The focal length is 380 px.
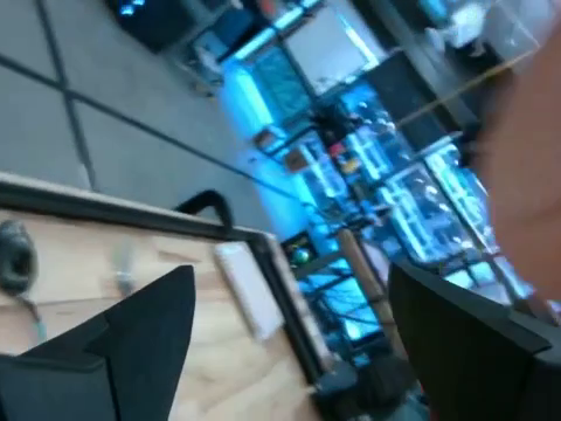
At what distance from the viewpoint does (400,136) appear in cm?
474.2

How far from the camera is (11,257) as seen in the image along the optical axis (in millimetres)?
307

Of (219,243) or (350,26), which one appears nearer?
(219,243)

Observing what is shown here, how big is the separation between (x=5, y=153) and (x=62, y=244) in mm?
1433

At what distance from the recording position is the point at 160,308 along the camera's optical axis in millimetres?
76

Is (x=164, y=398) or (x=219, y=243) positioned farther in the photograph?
(x=219, y=243)

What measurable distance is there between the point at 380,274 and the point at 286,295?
1559 millimetres

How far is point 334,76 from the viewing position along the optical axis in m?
4.895

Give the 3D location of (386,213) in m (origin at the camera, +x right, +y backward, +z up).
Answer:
(1.292, -4.757, -0.037)

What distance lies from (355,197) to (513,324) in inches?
190.35

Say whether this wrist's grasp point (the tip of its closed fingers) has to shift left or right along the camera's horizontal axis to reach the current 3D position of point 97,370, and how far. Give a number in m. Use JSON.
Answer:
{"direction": "left", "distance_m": 0.029}

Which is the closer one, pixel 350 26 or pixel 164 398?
pixel 164 398

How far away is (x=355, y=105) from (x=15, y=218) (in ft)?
15.820

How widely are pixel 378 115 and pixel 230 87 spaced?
1.934 meters

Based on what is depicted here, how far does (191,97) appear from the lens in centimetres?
388.4

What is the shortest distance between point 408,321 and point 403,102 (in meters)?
5.063

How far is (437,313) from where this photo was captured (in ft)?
0.274

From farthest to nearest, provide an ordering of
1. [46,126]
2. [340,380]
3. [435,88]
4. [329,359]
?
[435,88], [46,126], [329,359], [340,380]

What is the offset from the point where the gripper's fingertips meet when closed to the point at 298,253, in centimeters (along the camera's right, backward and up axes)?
(12.9, -279.2, -30.5)

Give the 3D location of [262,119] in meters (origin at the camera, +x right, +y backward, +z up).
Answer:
(-0.249, -5.041, 1.202)

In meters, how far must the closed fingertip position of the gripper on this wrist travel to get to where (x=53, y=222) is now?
0.373

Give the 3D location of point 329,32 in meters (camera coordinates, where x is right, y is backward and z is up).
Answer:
(0.613, -4.910, 2.286)

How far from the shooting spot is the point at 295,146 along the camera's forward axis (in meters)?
4.963

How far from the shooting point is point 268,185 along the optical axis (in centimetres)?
460.6

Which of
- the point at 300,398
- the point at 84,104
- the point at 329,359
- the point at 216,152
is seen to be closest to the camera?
the point at 300,398

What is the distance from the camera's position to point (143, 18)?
320.5 centimetres

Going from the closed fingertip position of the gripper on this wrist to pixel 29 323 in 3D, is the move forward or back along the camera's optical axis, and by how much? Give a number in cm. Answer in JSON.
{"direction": "forward", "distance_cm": 20.3}
